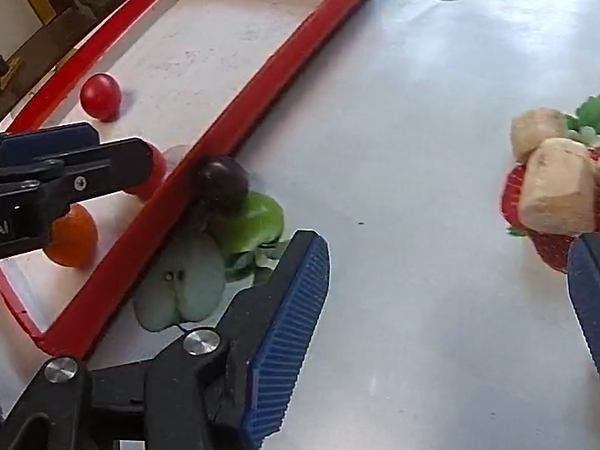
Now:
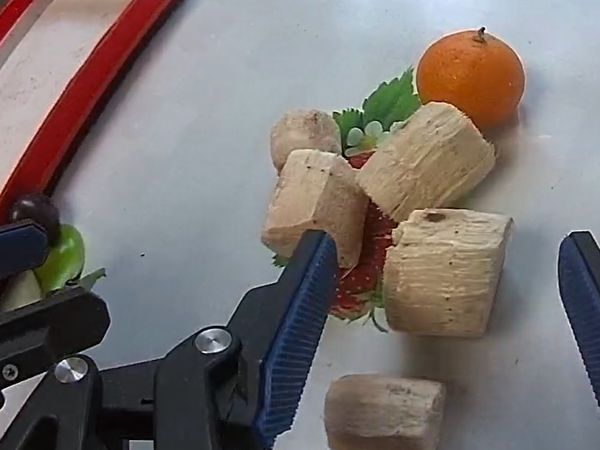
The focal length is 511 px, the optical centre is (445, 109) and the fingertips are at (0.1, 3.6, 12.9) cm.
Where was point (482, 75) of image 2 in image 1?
out of view
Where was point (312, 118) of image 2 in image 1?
[553, 115]
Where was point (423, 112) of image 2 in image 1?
out of view
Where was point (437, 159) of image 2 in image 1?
out of view
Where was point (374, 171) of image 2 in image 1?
out of view
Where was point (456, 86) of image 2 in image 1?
out of view
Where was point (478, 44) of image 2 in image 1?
out of view
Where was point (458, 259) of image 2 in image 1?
out of view
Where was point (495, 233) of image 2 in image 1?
out of view
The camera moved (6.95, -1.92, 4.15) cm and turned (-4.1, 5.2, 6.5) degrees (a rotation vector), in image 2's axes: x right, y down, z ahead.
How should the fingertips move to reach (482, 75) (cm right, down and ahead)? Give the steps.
Same point in image 1: out of view, so can't triangulate
Depth ≈ 15.6 cm
Right of the camera = (x - centre x) × depth / focal length = (482 - 445) × 15.6 / 511 = 1.1 cm
Down from the camera = (y - centre y) × depth / focal length = (75 - 109) × 15.6 / 511 = -1.0 cm
Offset = (right, down, depth) - fingertips = (1.1, -1.0, 15.6) - (0.1, 3.6, 12.9) = (1.0, -4.6, 2.7) cm
Between the fingers? no
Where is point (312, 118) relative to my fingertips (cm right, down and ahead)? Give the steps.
Same point in image 1: (553, 115)
Lens distortion: small
Without the rotation = (553, 115) rotated by (4.1, -5.2, -6.5) degrees = (504, 69)
Parallax in x = 504 - 312 = 192 px
Pixels from centre = 504 - 445 = 59 px
Depth = (focal length × move right - pixels from centre × move ahead) / parallax = (511 × 6.95 - 59 × 4.15) / 192 = (3551.45 - 244.85) / 192 = 3306.6 / 192 = 17.2 cm
Right of the camera = (x - centre x) × depth / focal length = (312 - 445) × 17.2 / 511 = -4.5 cm
Down from the camera = (y - centre y) × depth / focal length = (118 - 109) × 17.2 / 511 = 0.3 cm
Offset = (right, down, depth) - fingertips = (-4.5, 0.3, 17.2) - (0.1, 3.6, 12.9) = (-4.6, -3.3, 4.3) cm
Between the fingers? no
